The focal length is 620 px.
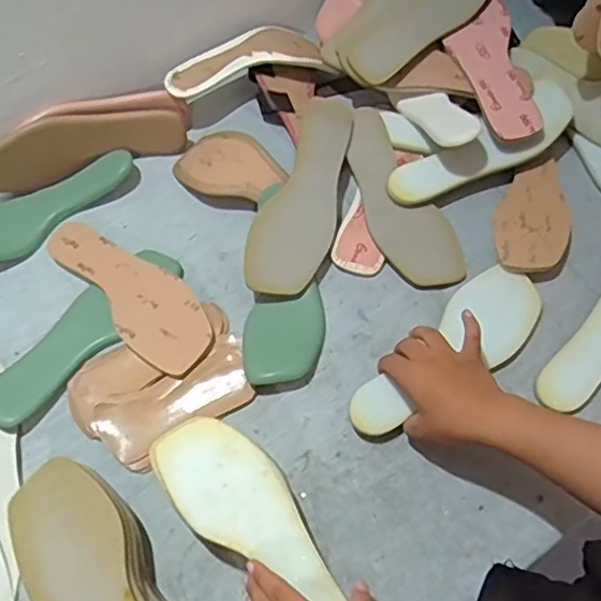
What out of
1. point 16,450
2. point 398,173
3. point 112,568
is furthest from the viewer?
point 398,173

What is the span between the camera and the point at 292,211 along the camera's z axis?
0.675 m

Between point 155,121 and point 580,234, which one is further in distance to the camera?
point 155,121

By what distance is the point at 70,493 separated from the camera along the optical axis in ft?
1.723

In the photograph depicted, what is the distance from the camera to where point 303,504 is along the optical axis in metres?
0.576

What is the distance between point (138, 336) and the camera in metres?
0.657

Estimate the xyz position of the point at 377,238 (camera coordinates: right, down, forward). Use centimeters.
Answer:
(8.6, -6.9, 68.8)

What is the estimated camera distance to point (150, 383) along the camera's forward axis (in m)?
0.639

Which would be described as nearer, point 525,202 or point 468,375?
point 468,375

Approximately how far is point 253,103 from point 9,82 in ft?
0.909

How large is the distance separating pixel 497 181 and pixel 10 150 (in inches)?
22.15

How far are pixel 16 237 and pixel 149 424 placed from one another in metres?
0.285

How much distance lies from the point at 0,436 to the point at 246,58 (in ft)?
1.659

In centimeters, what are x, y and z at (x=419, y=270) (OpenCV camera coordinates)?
(13.2, -3.3, 67.7)

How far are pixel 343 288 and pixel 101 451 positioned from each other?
0.979ft

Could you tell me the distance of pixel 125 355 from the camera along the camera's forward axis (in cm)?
65.2

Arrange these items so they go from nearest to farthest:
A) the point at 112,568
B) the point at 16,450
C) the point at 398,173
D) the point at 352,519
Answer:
the point at 112,568 < the point at 352,519 < the point at 16,450 < the point at 398,173

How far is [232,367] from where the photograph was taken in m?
0.630

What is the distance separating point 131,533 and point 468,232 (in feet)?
1.492

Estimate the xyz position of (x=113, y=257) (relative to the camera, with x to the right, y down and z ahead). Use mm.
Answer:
(-206, -48, 702)

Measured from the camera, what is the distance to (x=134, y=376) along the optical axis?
64.3 cm

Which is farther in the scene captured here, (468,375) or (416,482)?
(416,482)

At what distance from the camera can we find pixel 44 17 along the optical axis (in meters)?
0.650
